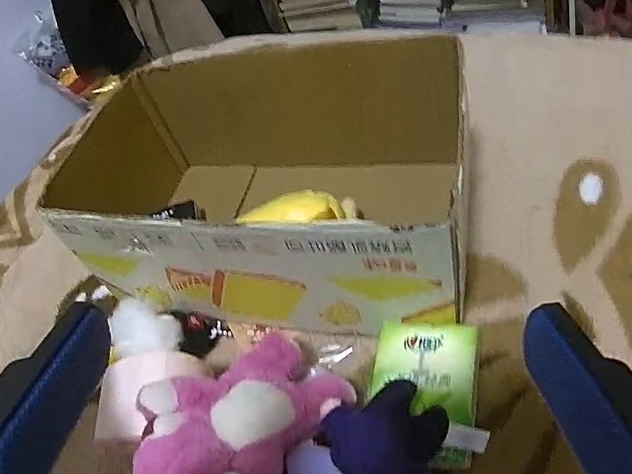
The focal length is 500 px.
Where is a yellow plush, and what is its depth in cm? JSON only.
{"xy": [295, 207], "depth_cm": 30.1}
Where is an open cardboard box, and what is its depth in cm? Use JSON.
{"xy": [287, 265], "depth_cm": 23.5}
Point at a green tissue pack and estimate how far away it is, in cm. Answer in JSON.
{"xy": [428, 365], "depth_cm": 22.8}
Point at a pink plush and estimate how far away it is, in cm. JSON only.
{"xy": [230, 422], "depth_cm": 20.0}
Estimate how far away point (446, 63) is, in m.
0.295
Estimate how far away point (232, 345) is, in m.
0.301
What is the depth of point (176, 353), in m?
0.241
